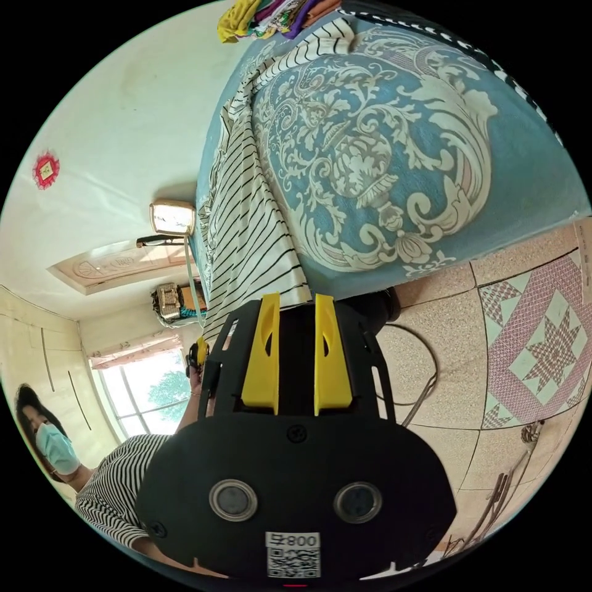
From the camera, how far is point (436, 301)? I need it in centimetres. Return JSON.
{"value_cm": 67.0}

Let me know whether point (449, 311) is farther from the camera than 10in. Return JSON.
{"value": true}

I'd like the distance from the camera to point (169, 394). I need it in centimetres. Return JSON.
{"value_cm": 333.8}

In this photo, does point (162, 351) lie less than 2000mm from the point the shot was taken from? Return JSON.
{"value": false}

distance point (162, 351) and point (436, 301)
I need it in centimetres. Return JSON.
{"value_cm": 481.5}

